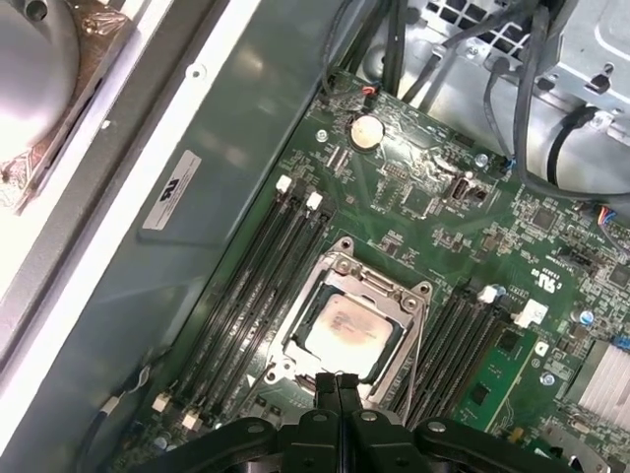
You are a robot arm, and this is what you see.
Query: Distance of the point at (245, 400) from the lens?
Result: In camera coordinates, the point at (245, 400) has a depth of 0.241 meters.
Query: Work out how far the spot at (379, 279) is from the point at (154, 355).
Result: The actual distance between the spot at (379, 279) and the point at (154, 355) is close to 0.145 meters.
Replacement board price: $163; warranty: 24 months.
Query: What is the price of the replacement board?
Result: $163
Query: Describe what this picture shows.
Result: It is a view from above into a metal computer case, with a circuit board holding a processor, memory slots, a coin battery and cables, and a gripper at the bottom edge.
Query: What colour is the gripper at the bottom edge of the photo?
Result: The gripper is black.
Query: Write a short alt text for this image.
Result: A robot gripper reaches towards a processor socket inside an open computer case.
